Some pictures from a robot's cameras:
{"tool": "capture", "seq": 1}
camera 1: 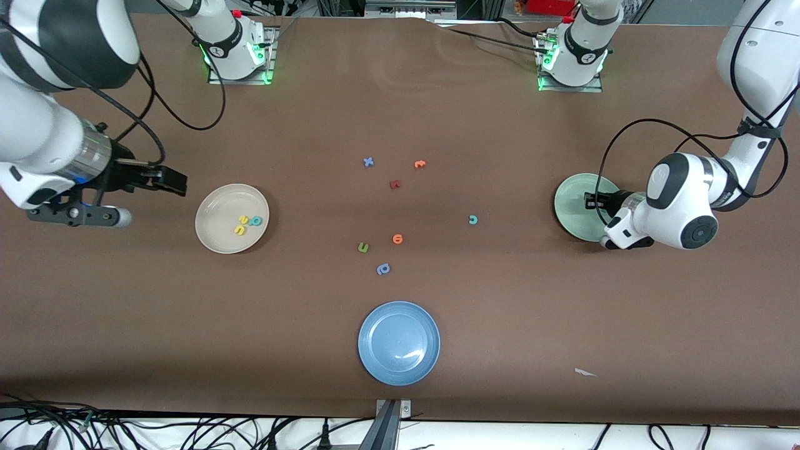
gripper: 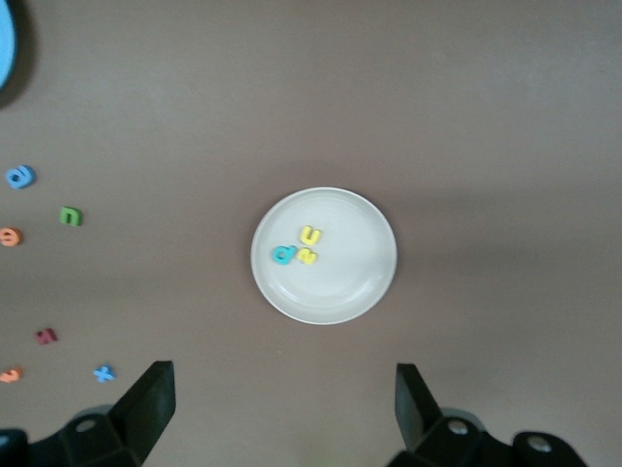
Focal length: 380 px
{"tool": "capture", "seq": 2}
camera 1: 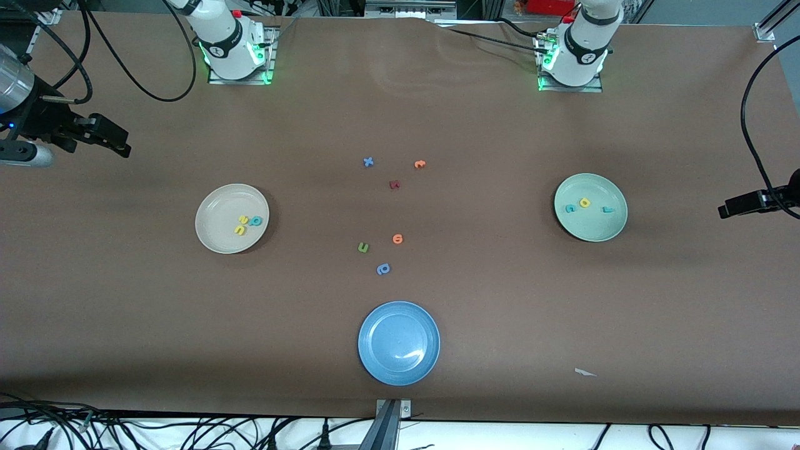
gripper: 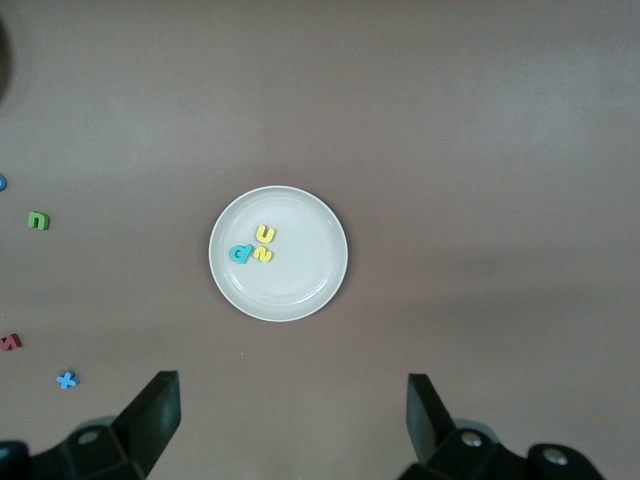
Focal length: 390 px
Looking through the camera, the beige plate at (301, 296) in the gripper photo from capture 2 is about 58.2 cm away.
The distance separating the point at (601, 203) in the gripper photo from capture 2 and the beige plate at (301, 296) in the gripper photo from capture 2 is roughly 46.8 cm.
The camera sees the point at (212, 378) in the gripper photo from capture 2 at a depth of 61.1 cm.
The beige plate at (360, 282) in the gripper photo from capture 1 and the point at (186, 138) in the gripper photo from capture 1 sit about 31.1 cm from each other.
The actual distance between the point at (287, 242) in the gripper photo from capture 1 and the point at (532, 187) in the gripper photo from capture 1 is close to 34.9 cm.
